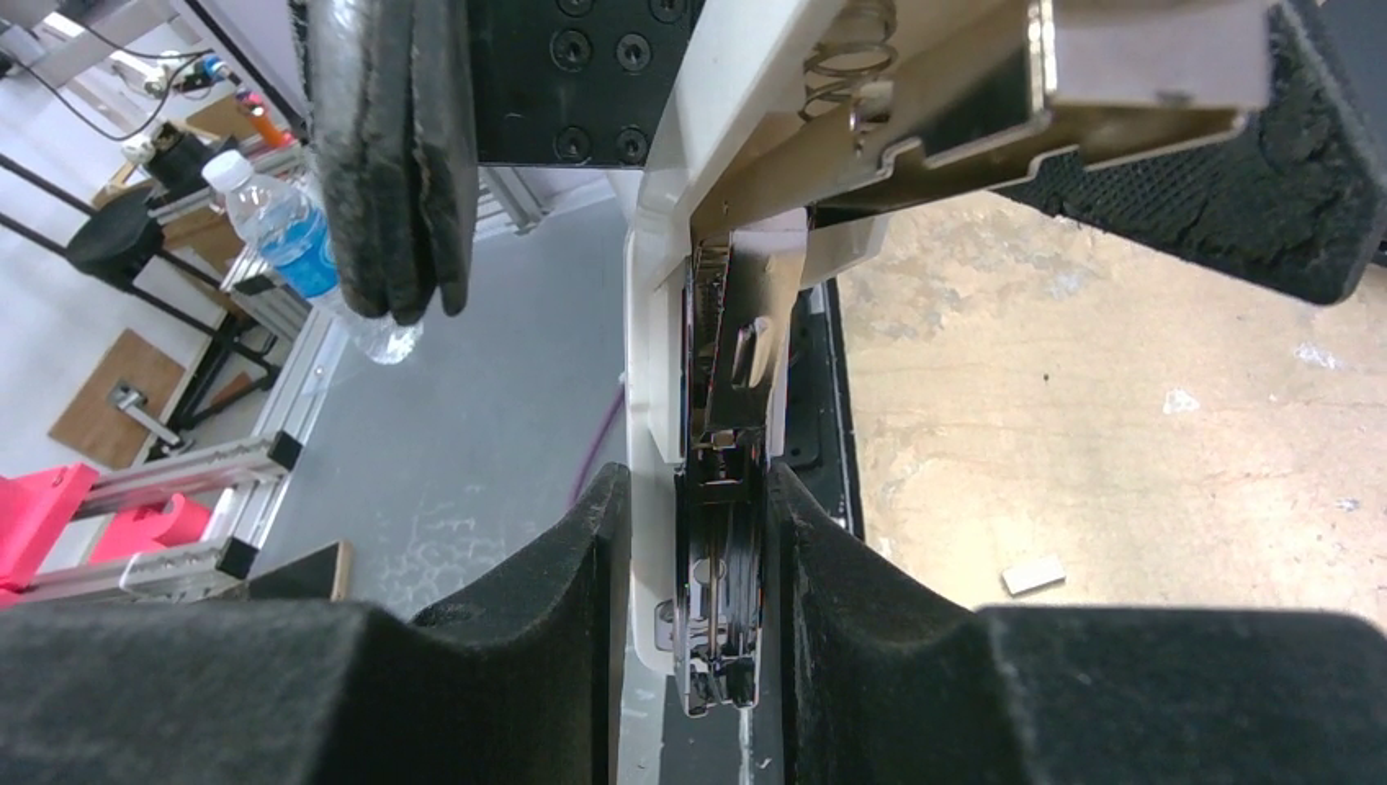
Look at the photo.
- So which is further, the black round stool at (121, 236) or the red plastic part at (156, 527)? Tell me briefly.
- That's the black round stool.
